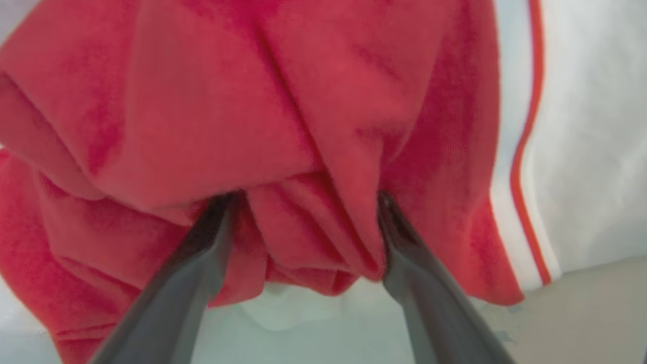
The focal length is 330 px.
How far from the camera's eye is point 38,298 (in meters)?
0.099

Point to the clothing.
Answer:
(268, 72)

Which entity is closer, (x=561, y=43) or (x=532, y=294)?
(x=561, y=43)

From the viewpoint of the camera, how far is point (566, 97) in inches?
3.85

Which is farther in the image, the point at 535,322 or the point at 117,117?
the point at 535,322

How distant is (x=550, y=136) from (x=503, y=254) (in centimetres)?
4.1

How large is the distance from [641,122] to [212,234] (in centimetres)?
12.3

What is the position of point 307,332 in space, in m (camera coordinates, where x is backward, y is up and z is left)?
(-0.157, -0.073, 0.008)

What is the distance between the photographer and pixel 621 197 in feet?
0.349

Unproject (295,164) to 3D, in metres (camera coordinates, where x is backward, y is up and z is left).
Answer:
(-0.077, 0.004, 0.006)

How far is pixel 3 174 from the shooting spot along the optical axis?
95mm

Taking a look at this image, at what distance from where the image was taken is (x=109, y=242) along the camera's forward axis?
0.091 m

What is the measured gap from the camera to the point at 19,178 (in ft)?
0.314

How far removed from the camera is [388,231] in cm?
8.7

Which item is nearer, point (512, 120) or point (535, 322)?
point (512, 120)

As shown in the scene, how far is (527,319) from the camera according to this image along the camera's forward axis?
0.442 feet

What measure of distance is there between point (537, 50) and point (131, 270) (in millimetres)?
131

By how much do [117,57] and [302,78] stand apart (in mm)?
45
